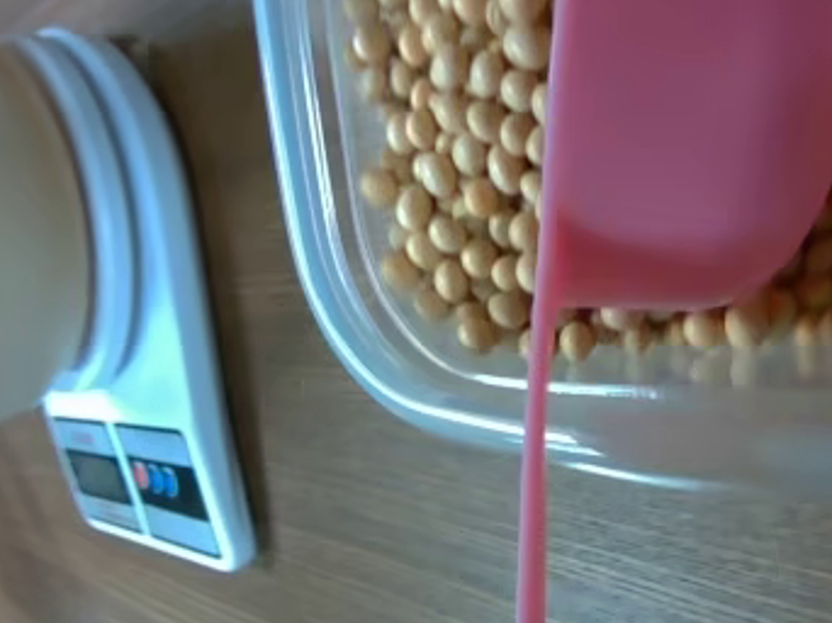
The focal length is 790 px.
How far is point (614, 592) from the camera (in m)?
0.205
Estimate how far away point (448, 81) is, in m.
0.132
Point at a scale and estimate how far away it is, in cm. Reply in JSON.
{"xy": [135, 405], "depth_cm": 32.1}
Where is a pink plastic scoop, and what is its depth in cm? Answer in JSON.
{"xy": [714, 49], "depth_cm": 9.8}
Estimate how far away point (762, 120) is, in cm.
10.2
